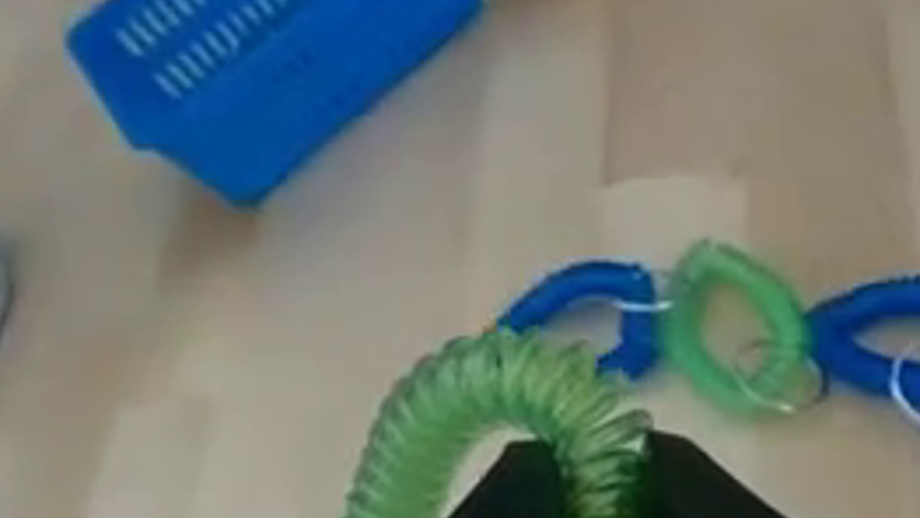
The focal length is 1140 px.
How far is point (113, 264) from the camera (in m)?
0.478
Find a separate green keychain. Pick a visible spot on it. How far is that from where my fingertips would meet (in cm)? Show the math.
Where the fingertips would meet: pixel (569, 507), depth ≈ 11.0 cm
Separate green keychain: pixel (760, 390), depth ≈ 30.1 cm
Ahead = object depth − fingertip depth = 30.1 − 11.0 = 19.1 cm
Right of the fingertips ≈ 6.9 cm
Down from the fingertips ≈ 0.2 cm
Distance = √(ahead² + right² + down²) = √(19.1² + 6.9² + 0.2²) = 20.3 cm
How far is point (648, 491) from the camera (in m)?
0.095
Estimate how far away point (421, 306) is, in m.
0.385
